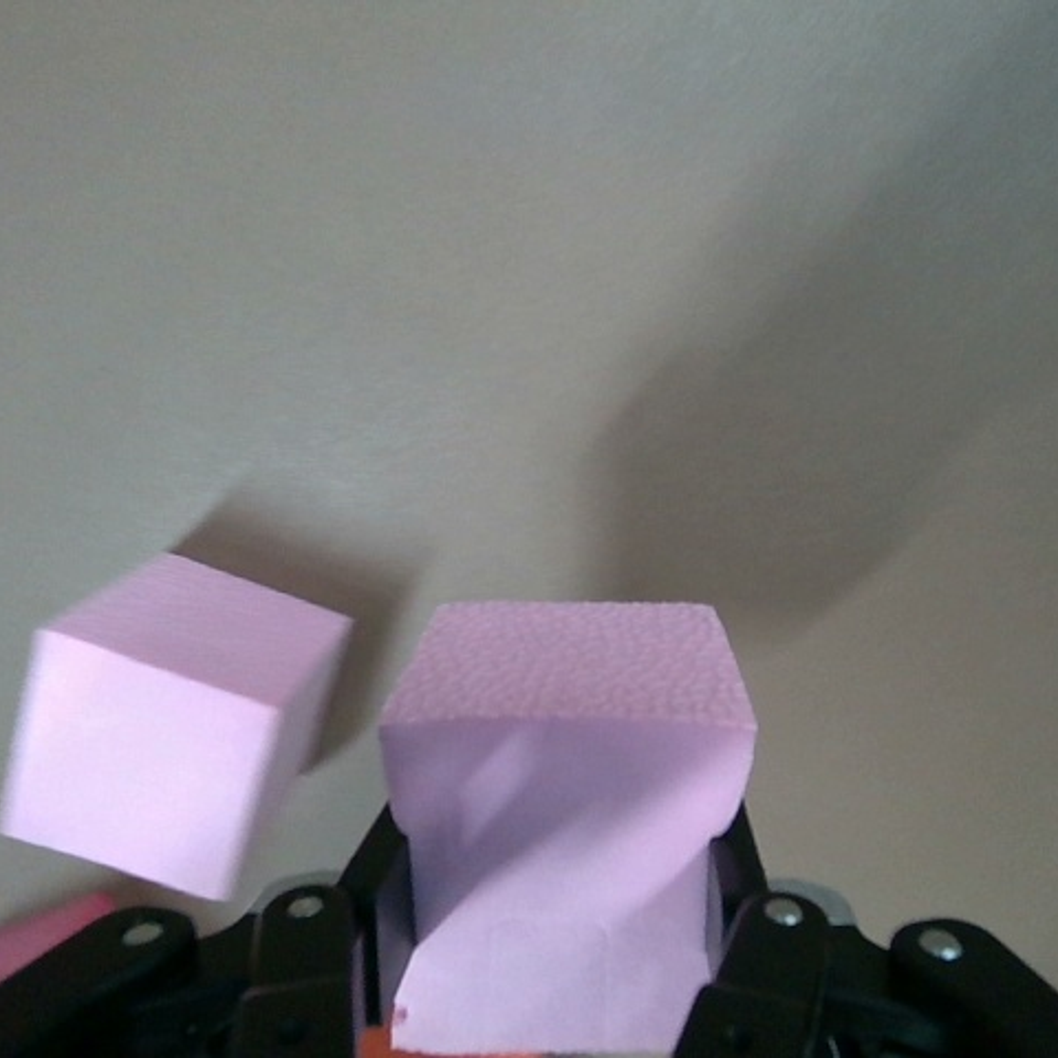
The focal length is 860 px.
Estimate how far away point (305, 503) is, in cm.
25.6
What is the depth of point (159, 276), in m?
0.237
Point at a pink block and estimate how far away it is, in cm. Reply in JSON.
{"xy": [179, 684], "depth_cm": 20.7}
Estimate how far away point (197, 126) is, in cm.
22.5
